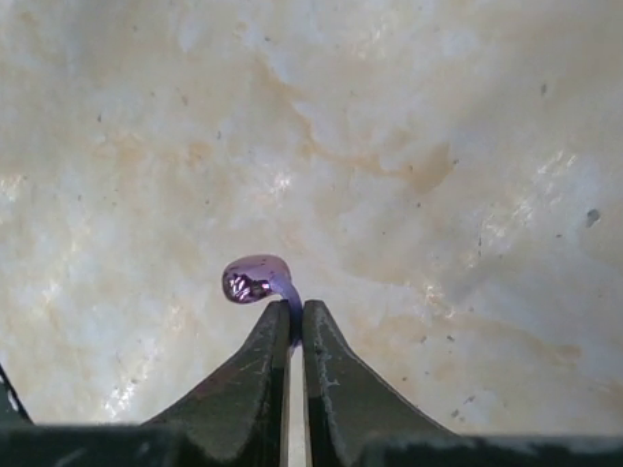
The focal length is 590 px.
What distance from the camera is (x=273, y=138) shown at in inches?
9.84

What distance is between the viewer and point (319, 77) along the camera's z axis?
0.236 metres

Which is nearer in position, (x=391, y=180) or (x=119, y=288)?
(x=391, y=180)

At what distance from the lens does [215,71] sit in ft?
0.872

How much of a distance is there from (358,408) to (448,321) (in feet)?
0.447

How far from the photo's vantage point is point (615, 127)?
18.0 centimetres

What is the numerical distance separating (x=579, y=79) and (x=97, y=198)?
0.781ft

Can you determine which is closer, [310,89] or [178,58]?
[310,89]

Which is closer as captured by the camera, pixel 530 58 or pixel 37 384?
pixel 530 58

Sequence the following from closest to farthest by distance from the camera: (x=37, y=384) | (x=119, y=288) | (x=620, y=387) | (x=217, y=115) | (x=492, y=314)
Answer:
1. (x=620, y=387)
2. (x=492, y=314)
3. (x=217, y=115)
4. (x=119, y=288)
5. (x=37, y=384)

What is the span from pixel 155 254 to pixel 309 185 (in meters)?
0.097

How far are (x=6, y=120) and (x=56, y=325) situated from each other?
129 mm

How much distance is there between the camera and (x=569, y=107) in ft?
0.613

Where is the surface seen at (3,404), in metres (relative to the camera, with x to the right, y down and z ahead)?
(-0.194, 0.108, 0.370)

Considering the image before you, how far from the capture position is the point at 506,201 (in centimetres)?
19.9

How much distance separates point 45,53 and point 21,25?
31 millimetres

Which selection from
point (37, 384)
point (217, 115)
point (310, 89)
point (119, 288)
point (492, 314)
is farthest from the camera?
point (37, 384)

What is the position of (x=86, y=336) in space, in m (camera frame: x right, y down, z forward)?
(-0.124, 0.057, 0.324)

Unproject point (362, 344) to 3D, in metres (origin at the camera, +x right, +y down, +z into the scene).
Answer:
(0.020, 0.043, 0.231)

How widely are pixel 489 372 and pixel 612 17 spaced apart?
121mm

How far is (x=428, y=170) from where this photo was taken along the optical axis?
0.213 metres

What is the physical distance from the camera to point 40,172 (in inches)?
13.41

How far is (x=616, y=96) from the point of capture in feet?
0.589
